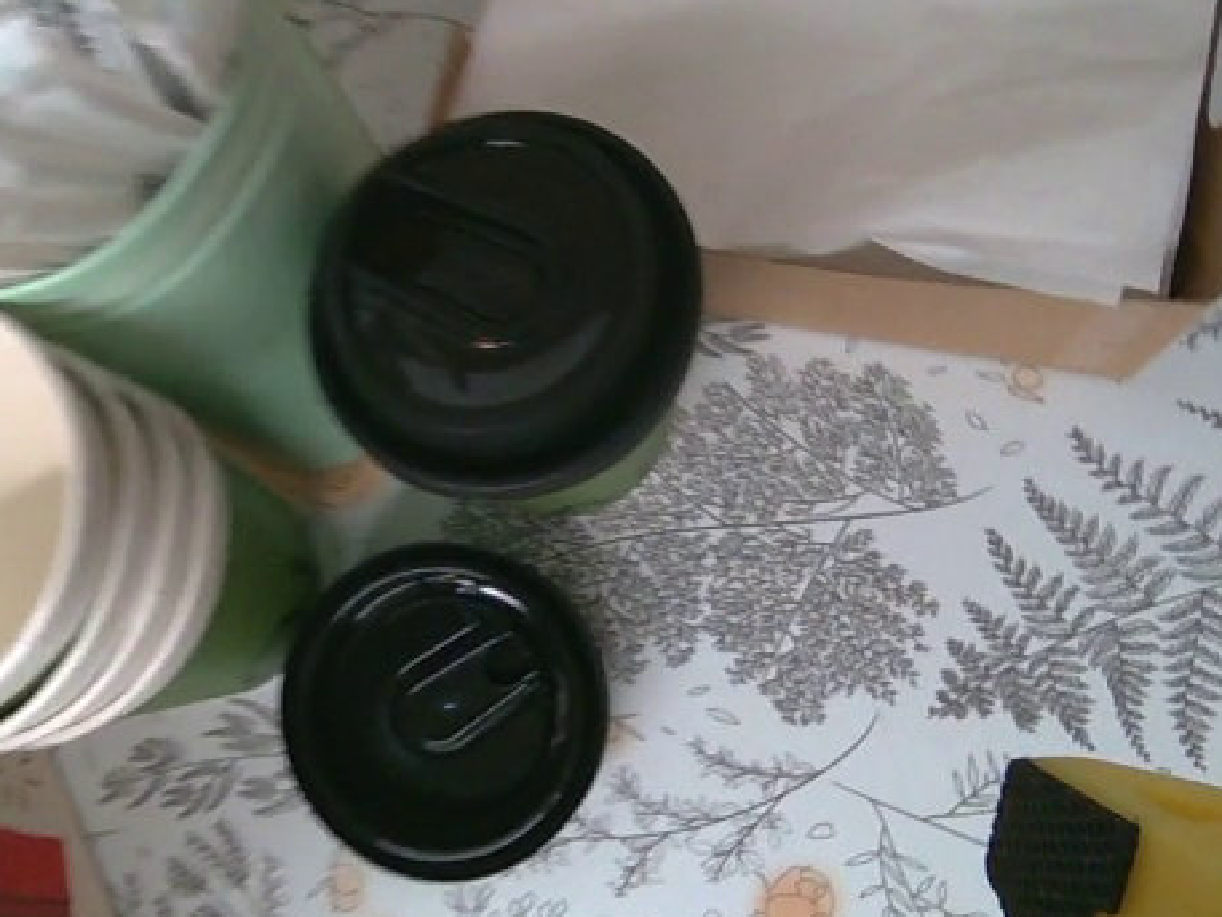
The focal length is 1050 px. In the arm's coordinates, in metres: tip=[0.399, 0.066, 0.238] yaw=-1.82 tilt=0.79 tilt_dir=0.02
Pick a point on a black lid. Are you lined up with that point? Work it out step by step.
Black lid: pixel (445, 696)
Spot straight below the gripper: (675, 770)
Offset right in the image ≈ -0.062 m
Offset up in the image ≈ 0.021 m
Image right, in the arm's axes = (cos(yaw), sin(yaw)) = (cos(-1.82), sin(-1.82)) = (-0.247, -0.969)
Image up, in the arm's axes = (-sin(yaw), cos(yaw)) = (0.969, -0.247)
Move = offset right × image right + offset up × image up = -0.062 × (-0.247, -0.969) + 0.021 × (0.969, -0.247) = (0.036, 0.055) m
New position = tip + move = (0.399, 0.066) + (0.036, 0.055) = (0.435, 0.121) m
Distance to move = √(0.036² + 0.055²) = 0.066 m
Lined up (within 0.02 m)? 0.066 ≥ 0.02, so no
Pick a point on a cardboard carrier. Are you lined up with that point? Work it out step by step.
Cardboard carrier: pixel (873, 295)
Spot straight below the gripper: (675, 770)
Offset right in the image ≈ 0.064 m
Offset up in the image ≈ 0.121 m
Image right, in the arm's axes = (cos(yaw), sin(yaw)) = (cos(-1.82), sin(-1.82)) = (-0.247, -0.969)
Image up, in the arm's axes = (-sin(yaw), cos(yaw)) = (0.969, -0.247)
Move = offset right × image right + offset up × image up = 0.064 × (-0.247, -0.969) + 0.121 × (0.969, -0.247) = (0.101, -0.092) m
New position = tip + move = (0.399, 0.066) + (0.101, -0.092) = (0.500, -0.026) m
Distance to move = √(0.101² + (-0.092)²) = 0.137 m
Lined up (within 0.02 m)? 0.137 ≥ 0.02, so no
